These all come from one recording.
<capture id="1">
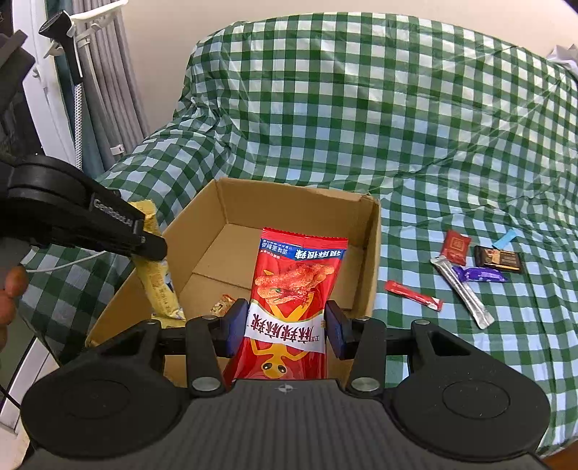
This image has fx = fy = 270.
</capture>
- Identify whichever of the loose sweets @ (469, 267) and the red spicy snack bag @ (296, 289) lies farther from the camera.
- the loose sweets
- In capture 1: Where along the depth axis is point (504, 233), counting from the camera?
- approximately 465 millimeters
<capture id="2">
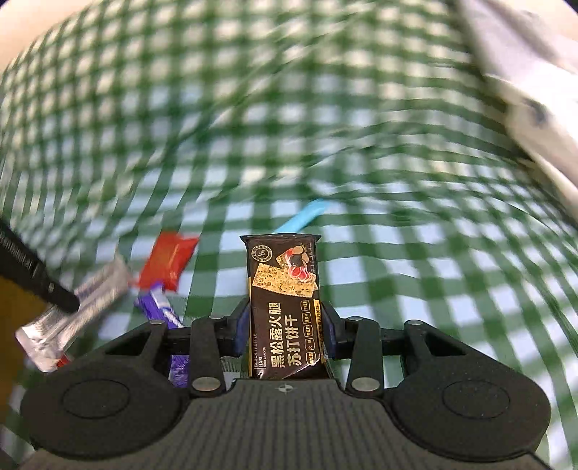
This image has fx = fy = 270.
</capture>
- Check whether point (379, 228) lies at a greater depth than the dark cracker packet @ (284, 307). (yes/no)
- yes
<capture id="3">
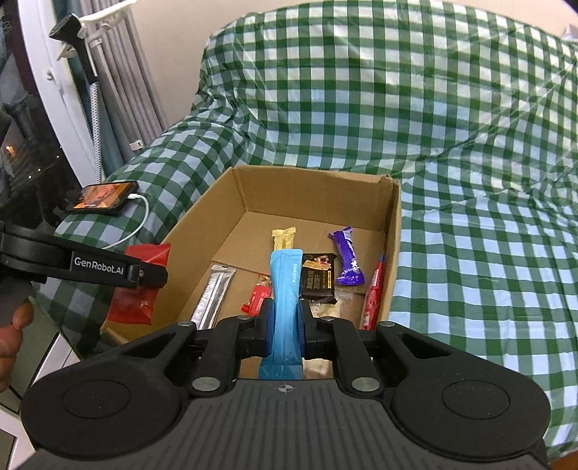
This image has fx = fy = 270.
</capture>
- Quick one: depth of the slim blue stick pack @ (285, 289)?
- approximately 139 millimeters
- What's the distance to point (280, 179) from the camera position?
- approximately 439 millimeters
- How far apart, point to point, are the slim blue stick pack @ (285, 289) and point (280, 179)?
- approximately 326 millimeters
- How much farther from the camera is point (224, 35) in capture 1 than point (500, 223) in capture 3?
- 147 millimeters
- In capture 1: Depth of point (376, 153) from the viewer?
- approximately 613 millimeters
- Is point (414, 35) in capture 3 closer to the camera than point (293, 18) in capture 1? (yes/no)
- yes
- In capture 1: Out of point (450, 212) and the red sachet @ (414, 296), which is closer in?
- the red sachet @ (414, 296)
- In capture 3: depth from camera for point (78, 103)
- approximately 712 millimeters
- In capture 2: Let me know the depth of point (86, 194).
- approximately 412 millimeters
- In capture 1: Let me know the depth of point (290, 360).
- approximately 123 millimeters
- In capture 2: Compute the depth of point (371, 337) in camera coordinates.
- approximately 80 millimeters
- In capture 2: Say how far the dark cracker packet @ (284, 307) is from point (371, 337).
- approximately 64 millimeters
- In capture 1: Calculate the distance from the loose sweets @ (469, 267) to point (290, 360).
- approximately 422 millimeters
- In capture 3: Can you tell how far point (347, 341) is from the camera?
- approximately 81 millimeters
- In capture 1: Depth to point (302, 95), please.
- approximately 599 millimeters
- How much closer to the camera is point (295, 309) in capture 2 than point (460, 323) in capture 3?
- 172 millimeters
